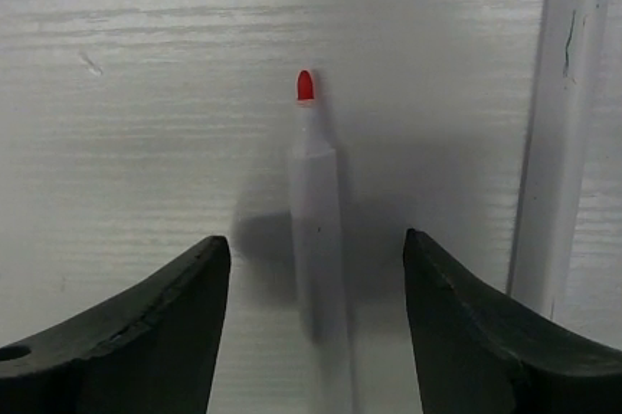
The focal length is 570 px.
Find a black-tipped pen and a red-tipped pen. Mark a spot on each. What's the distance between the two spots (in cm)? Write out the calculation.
Black-tipped pen: pixel (562, 112), depth ≈ 13.9 cm
Red-tipped pen: pixel (320, 258), depth ≈ 15.1 cm
Offset across the image ≈ 7.0 cm
Depth offset = 15.1 - 13.9 = 1.2 cm
Straight-line distance = √(offset across the image² + depth offset²) = √(7.0² + 1.2²) = 7.1 cm
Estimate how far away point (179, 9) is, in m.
0.143
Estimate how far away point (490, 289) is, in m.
0.102
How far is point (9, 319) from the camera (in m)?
0.171
